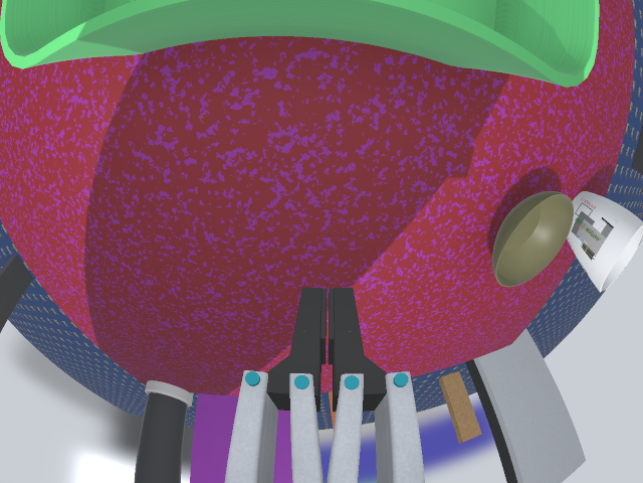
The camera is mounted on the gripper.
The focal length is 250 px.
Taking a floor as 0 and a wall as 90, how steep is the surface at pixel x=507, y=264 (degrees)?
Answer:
45
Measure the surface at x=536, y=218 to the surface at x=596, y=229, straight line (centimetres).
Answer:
6.8
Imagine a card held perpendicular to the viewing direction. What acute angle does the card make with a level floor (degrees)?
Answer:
38
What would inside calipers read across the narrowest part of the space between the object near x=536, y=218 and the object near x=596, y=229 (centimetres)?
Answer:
2.6
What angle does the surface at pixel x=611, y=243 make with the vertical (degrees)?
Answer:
4
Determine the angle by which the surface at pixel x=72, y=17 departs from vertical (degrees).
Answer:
0
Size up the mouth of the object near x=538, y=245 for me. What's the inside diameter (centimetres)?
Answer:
9.2
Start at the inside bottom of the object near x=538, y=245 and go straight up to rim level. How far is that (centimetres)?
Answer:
2.6
